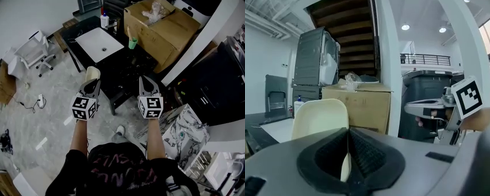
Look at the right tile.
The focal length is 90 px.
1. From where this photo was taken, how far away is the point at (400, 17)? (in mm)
The point at (400, 17) sits about 3211 mm away.
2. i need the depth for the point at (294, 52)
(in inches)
74.8 in or so.
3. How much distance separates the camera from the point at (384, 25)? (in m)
0.802 m, roughly.
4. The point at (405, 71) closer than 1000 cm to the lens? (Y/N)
Y
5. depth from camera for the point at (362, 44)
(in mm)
Its depth is about 1756 mm.
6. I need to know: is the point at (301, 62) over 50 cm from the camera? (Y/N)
Y
